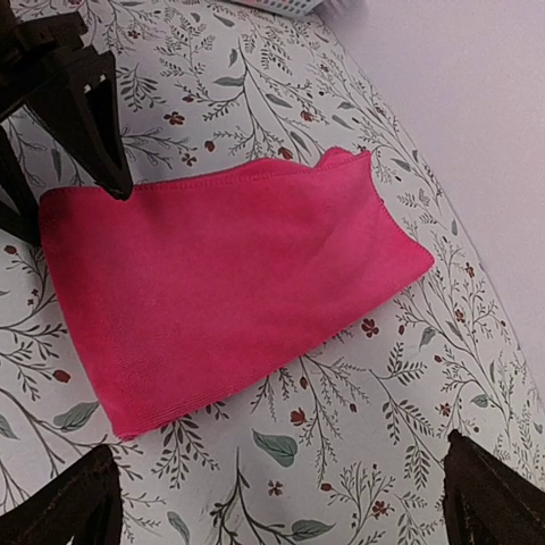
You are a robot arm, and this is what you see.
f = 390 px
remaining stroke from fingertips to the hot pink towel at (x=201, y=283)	0.15 m
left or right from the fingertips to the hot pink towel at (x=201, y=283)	left
